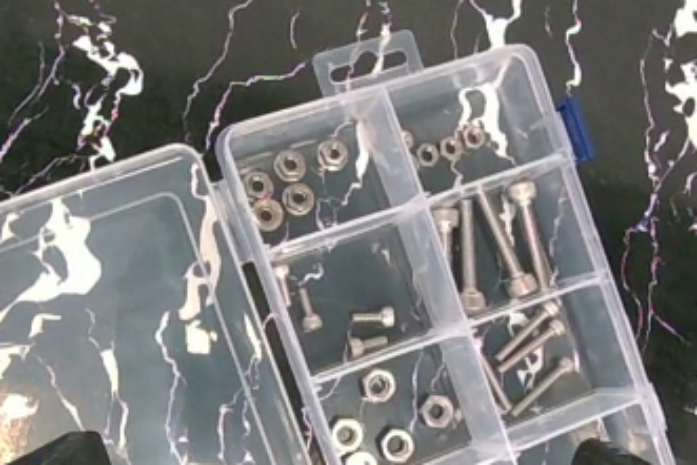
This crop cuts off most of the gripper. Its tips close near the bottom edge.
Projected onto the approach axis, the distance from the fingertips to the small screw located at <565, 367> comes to 15cm.
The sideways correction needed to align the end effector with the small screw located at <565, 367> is 10cm to the right.
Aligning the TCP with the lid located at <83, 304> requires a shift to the left.
